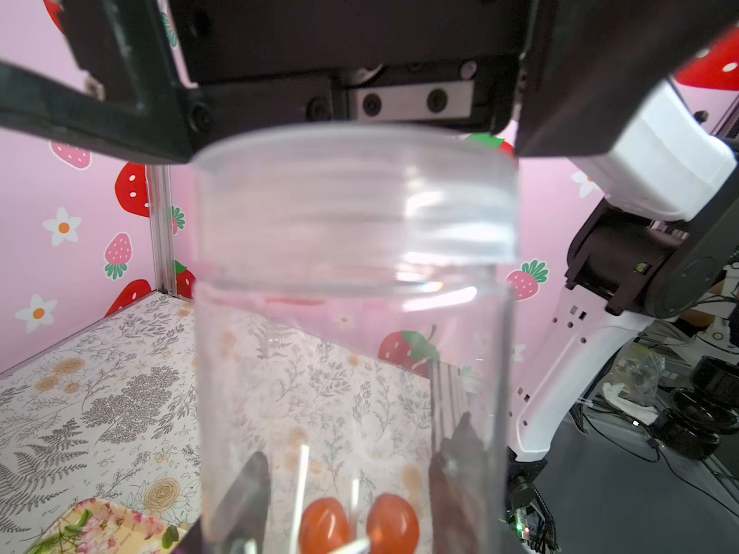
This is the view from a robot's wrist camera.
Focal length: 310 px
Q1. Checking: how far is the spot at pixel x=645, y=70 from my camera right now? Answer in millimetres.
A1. Around 61 millimetres

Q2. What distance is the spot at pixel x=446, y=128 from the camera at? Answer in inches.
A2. Around 3.4 inches

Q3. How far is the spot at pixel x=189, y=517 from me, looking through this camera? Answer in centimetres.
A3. Around 35.8 centimetres

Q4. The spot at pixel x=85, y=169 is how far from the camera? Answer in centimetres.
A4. Around 54.3 centimetres

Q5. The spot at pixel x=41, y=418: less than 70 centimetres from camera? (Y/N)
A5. Y

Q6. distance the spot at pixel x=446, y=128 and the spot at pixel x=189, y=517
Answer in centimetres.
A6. Around 48.0 centimetres

